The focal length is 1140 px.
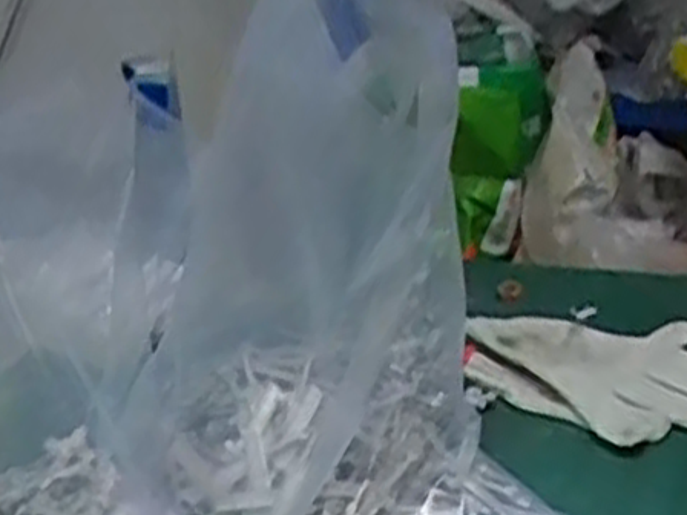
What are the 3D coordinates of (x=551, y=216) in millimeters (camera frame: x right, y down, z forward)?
(345, -67, 1884)

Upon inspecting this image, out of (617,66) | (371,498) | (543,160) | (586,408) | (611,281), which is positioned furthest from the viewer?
(617,66)

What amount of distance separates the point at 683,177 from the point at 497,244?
0.40 m

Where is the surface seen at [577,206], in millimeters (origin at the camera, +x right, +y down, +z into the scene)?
(379, -83, 1838)

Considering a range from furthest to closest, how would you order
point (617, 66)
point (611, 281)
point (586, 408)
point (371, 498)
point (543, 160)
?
point (617, 66)
point (543, 160)
point (611, 281)
point (586, 408)
point (371, 498)

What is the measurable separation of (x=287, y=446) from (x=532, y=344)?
208mm

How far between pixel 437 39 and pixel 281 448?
0.26 metres

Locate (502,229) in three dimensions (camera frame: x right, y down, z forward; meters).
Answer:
(0.280, -0.050, 2.002)

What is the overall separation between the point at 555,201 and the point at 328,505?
1.30 m

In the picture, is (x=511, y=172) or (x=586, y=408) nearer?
(x=586, y=408)

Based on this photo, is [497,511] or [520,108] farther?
[520,108]

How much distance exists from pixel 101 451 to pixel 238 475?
0.378 ft

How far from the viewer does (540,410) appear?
0.76m

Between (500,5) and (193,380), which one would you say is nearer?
(193,380)

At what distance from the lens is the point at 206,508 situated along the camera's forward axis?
0.64m

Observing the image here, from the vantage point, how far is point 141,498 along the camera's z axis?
670 mm

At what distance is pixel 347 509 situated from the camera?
63.4 cm

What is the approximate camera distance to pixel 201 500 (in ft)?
2.12

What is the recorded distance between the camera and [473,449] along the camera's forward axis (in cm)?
66.9

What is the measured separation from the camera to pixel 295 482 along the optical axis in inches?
24.53

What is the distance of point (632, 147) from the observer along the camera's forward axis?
7.478 ft

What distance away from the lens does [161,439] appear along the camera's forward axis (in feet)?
2.18

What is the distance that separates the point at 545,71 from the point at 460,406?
1491 millimetres
